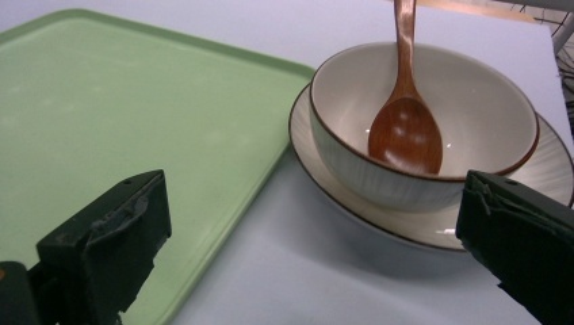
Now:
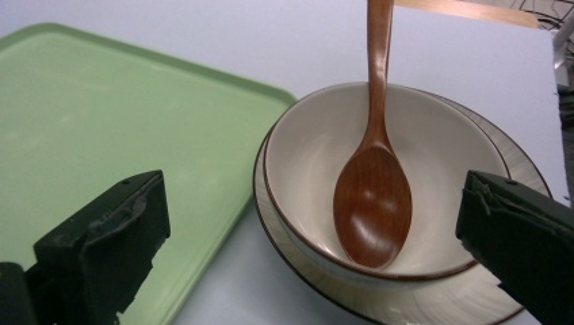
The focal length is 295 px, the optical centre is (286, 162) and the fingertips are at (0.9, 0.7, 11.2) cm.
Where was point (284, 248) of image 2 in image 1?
[325, 182]
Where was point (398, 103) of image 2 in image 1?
[426, 61]
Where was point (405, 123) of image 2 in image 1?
[431, 81]
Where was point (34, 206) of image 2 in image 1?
[73, 161]
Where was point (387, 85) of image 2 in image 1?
[414, 46]
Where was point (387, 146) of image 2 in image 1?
[417, 97]
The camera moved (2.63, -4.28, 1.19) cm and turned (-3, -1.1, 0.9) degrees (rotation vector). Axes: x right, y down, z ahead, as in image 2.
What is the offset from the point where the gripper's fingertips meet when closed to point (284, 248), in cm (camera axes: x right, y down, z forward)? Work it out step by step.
In image 1: (325, 182)
Lens distortion: small
Corrected for the turn = (325, 182) rotated by (3, 1.1, -0.9) degrees = (331, 166)
Disparity in y = 166 - 248 = -82 px
Pixels from centre = 166 - 162 = 4 px
Depth = (focal length * move down - pixels from centre * move ahead) / disparity = (295 * (-4.28) - 4 * 1.19) / (-82) = (-1262.6 - 4.76) / (-82) = -1267.36 / (-82) = 15.5 cm
Right of the camera = (x - centre x) * depth / focal length = (284 - 286) * 15.5 / 295 = -0.1 cm
Down from the camera = (y - centre y) * depth / focal length = (248 - 162) * 15.5 / 295 = 4.5 cm
Offset = (right, down, depth) - fingertips = (-0.1, 4.5, 15.5) - (0.9, 0.7, 11.2) = (-1.0, 3.8, 4.3) cm
Between the fingers? no
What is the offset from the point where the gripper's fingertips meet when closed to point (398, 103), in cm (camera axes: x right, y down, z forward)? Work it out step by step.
In image 1: (426, 61)
Lens distortion: small
Corrected for the turn = (426, 61) rotated by (3, 1.1, -0.9) degrees = (434, 40)
Disparity in y = 40 - 103 = -63 px
Pixels from centre = 40 - 162 = -122 px
Depth = (focal length * move down - pixels from centre * move ahead) / disparity = (295 * (-4.28) - (-122) * 1.19) / (-63) = (-1262.6 - (-145.18)) / (-63) = -1117.42 / (-63) = 17.7 cm
Right of the camera = (x - centre x) * depth / focal length = (398 - 286) * 17.7 / 295 = 6.7 cm
Down from the camera = (y - centre y) * depth / focal length = (103 - 162) * 17.7 / 295 = -3.5 cm
Offset = (right, down, depth) - fingertips = (6.7, -3.5, 17.7) - (0.9, 0.7, 11.2) = (5.8, -4.2, 6.5) cm
Between the fingers? no
